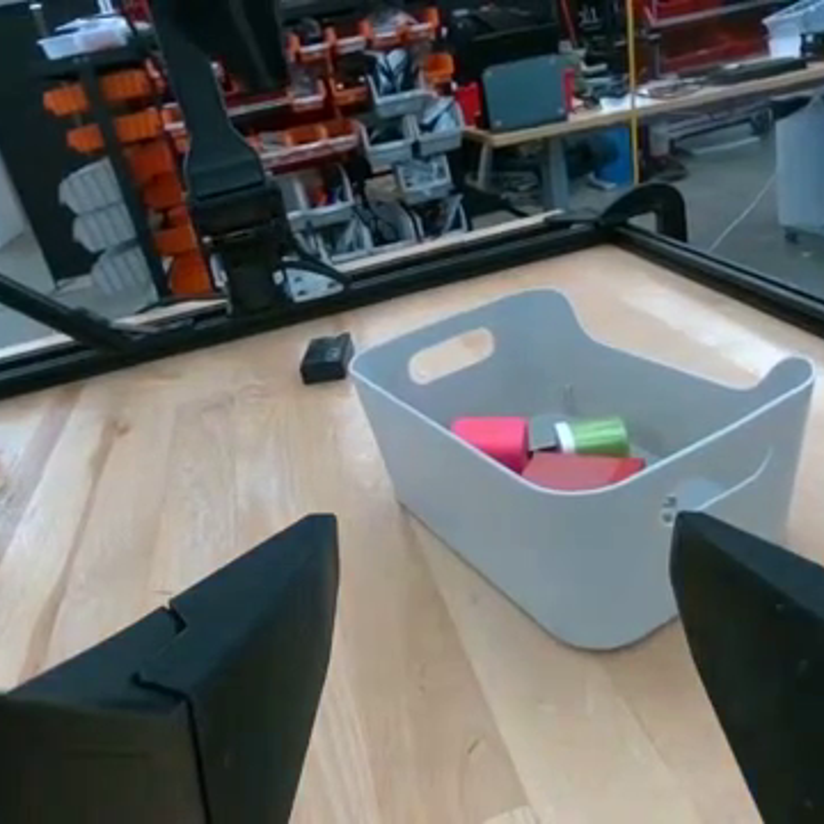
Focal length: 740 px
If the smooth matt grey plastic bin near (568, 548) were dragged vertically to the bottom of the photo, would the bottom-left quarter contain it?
No
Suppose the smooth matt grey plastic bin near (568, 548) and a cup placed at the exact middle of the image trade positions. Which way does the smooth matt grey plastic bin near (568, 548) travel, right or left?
Left
